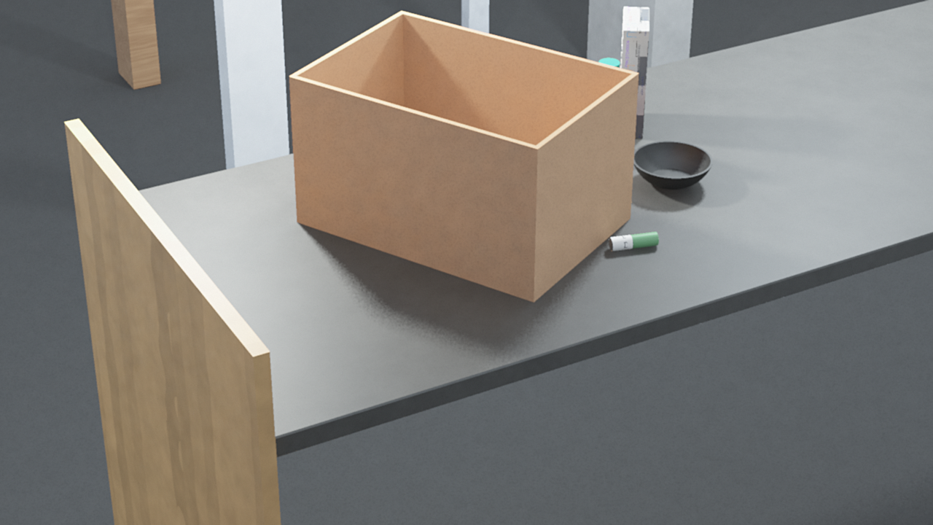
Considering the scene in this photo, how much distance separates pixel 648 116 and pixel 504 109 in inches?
13.07

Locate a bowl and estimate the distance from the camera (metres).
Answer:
[672,164], 2.616 metres

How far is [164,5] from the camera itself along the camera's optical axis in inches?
212.61

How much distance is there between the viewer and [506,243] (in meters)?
2.29

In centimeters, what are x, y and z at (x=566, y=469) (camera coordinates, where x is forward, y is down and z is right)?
(345.8, 39.7, 19.2)

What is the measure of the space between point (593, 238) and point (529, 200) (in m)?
0.20

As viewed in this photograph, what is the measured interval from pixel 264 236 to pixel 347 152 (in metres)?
0.18

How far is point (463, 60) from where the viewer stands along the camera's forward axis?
2527 millimetres

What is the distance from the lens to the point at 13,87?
490.7 cm

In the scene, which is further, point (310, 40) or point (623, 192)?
point (310, 40)

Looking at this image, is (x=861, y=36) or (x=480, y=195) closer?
(x=480, y=195)

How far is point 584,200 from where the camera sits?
2.35 m

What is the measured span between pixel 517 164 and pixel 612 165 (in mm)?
217

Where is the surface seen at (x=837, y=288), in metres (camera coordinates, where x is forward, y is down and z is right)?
(4.029, 0.058, 0.827)

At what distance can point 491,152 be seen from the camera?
2238 millimetres

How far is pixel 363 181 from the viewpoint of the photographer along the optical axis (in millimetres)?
2381

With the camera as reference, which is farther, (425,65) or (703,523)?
(703,523)

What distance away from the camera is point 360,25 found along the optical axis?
5.27 metres
